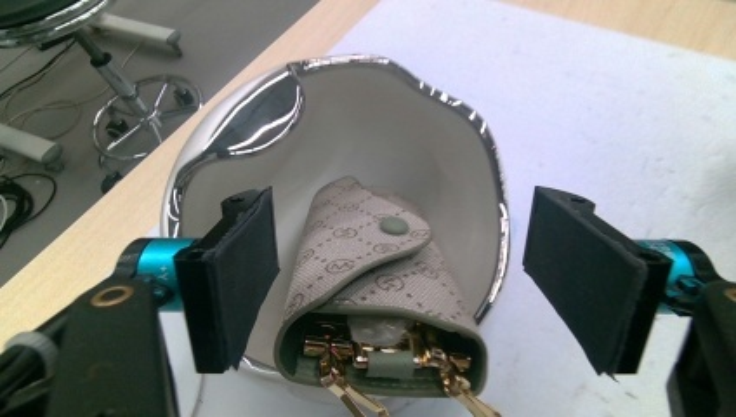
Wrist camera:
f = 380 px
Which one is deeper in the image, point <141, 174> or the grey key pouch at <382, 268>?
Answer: Point <141, 174>.
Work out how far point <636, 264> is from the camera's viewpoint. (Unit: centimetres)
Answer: 7.0 cm.
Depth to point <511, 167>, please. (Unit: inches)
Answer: 9.8 in.
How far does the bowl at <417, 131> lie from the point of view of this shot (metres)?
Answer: 0.171 m.
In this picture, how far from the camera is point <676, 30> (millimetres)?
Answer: 309 mm.
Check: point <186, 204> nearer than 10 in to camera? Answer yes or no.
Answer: Yes.
